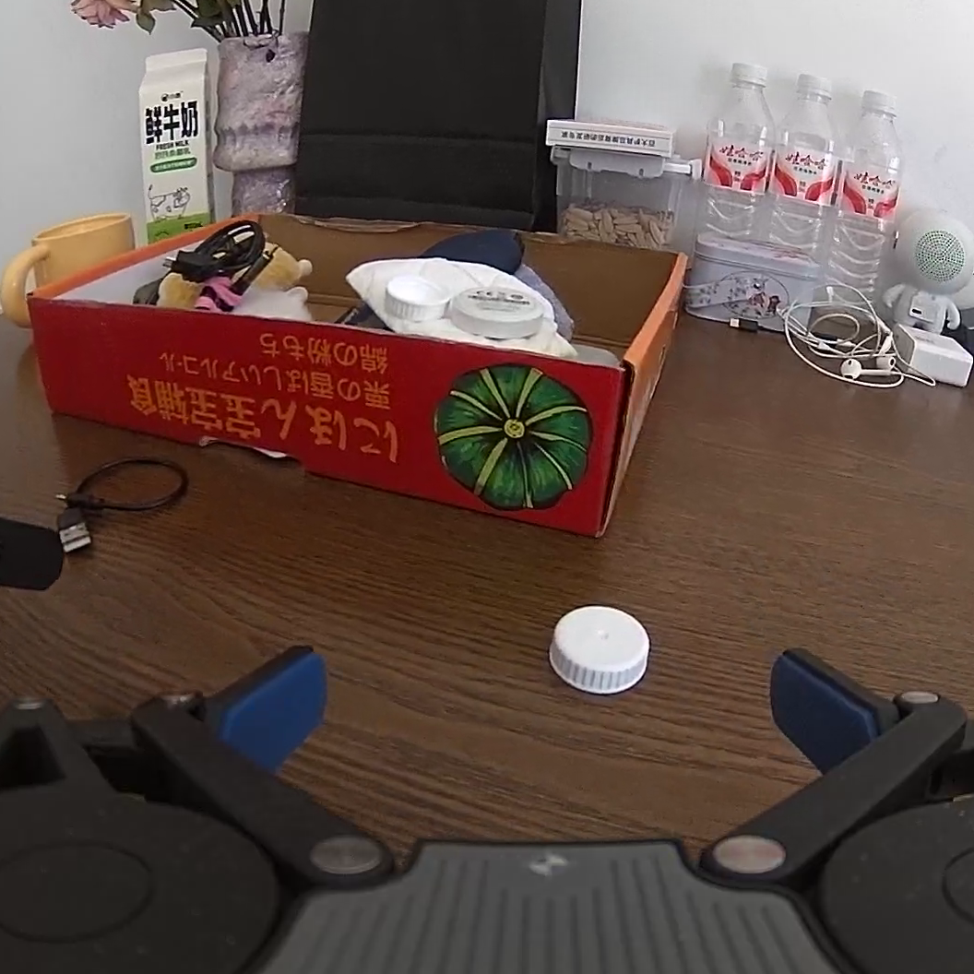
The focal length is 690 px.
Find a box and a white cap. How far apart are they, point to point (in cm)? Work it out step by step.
Box: pixel (367, 406), depth ≈ 25.6 cm
White cap: pixel (603, 647), depth ≈ 20.0 cm
Difference in the image plane ≈ 11.7 cm
Depth difference = 25.6 - 20.0 = 5.6 cm
Distance = √(difference in the image plane² + depth difference²) = √(11.7² + 5.6²) = 13.0 cm
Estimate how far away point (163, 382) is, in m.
0.280
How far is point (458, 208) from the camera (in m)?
0.578
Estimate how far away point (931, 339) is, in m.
0.488
